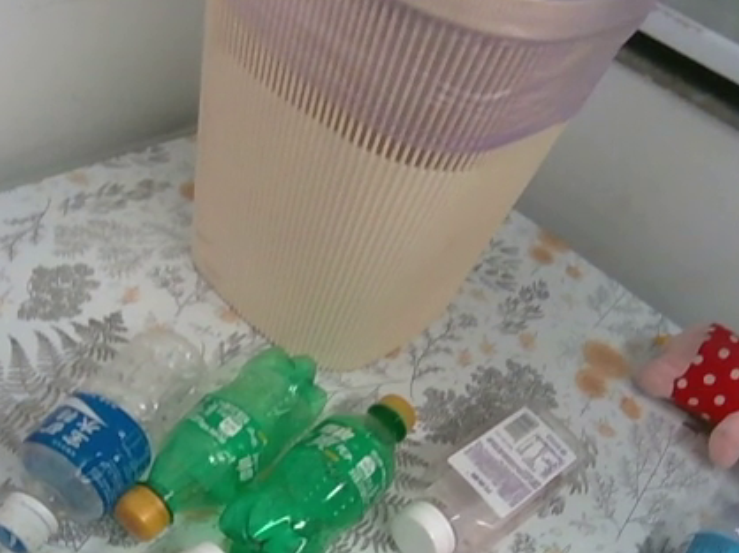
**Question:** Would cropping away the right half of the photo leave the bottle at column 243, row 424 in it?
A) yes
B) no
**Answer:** A) yes

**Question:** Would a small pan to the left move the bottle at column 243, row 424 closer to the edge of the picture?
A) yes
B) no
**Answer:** B) no

